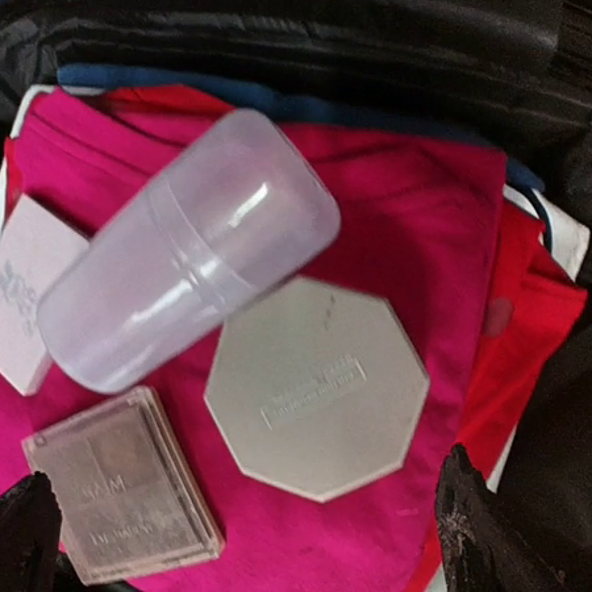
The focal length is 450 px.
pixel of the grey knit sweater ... Can't see any grey knit sweater.
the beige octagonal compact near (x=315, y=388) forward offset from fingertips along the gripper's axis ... 4 cm.
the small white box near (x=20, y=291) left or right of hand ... Left.
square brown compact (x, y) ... (x=123, y=486)
